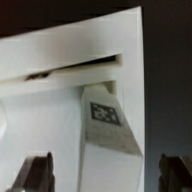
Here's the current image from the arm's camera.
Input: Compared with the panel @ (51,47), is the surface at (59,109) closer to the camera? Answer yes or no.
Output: no
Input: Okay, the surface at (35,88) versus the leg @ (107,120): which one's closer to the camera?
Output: the leg @ (107,120)
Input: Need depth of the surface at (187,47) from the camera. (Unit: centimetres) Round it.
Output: around 16 centimetres
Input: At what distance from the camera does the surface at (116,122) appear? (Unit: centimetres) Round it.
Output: around 9 centimetres
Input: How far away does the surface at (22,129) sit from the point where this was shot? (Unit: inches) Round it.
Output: around 6 inches
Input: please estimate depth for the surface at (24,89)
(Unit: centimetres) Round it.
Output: around 12 centimetres
